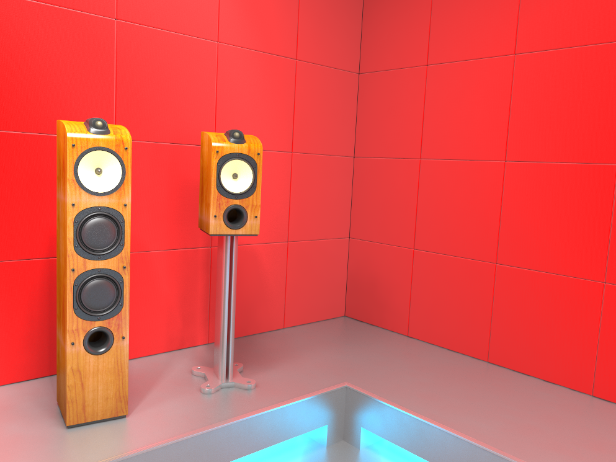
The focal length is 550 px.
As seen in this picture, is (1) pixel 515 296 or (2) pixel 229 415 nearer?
(2) pixel 229 415

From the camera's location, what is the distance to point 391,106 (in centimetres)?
314

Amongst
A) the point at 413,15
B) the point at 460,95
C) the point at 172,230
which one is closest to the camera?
the point at 172,230

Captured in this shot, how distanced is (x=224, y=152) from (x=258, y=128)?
783 millimetres

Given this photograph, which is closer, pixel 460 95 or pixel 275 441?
pixel 275 441

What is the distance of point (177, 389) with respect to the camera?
2.24m

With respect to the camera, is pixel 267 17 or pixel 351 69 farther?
pixel 351 69

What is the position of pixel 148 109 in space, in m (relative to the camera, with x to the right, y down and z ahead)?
(-0.71, -0.54, 2.46)

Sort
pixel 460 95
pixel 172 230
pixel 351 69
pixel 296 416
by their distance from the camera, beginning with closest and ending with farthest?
pixel 296 416 < pixel 172 230 < pixel 460 95 < pixel 351 69

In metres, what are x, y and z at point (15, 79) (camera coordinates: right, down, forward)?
(-1.11, -0.57, 2.09)

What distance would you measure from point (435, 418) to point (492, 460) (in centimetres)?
28

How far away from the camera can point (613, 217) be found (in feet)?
7.51

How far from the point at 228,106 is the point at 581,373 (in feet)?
6.72

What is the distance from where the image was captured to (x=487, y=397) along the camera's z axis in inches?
90.9

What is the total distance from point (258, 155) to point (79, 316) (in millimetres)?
881

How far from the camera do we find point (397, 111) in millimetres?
3108

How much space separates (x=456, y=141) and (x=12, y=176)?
205cm

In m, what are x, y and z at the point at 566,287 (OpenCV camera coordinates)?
(1.15, 0.25, 2.44)

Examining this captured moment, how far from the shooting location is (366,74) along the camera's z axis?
3.27 metres

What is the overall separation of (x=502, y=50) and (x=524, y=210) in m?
0.77

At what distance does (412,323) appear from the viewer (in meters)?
3.09

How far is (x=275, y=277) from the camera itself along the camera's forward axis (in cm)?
307

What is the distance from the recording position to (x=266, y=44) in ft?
9.32
